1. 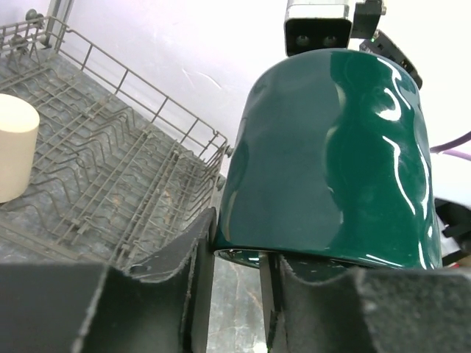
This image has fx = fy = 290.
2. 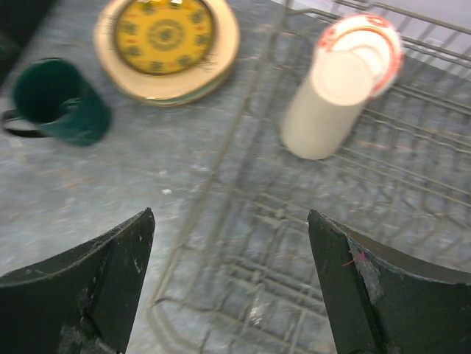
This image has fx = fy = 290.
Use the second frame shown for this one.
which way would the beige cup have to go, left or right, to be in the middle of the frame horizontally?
left

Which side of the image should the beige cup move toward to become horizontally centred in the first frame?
right

